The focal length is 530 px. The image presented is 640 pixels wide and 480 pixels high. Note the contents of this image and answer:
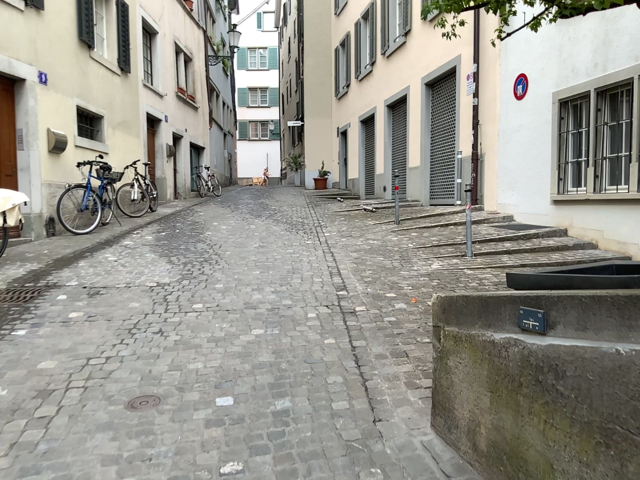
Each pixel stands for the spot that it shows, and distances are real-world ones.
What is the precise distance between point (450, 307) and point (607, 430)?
2.69 feet

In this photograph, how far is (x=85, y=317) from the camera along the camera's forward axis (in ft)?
13.3

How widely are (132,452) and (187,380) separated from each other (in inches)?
27.4

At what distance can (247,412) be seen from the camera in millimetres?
2600

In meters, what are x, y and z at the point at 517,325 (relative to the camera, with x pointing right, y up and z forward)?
(0.70, -0.29, 1.84)

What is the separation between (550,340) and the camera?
5.49 feet

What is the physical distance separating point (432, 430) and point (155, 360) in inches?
68.3

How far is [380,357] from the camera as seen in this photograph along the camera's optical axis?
3215 millimetres

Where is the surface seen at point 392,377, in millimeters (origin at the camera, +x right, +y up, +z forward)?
(430, -759, 2943)

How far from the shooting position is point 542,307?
183cm

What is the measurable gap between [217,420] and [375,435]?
2.46 ft

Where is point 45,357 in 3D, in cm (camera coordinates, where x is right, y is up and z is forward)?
(-168, -73, 331)

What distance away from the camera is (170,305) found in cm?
436

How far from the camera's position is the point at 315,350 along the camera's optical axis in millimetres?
3361

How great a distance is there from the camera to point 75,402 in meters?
2.74

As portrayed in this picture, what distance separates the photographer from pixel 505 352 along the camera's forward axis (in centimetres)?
195

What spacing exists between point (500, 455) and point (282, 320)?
220 cm
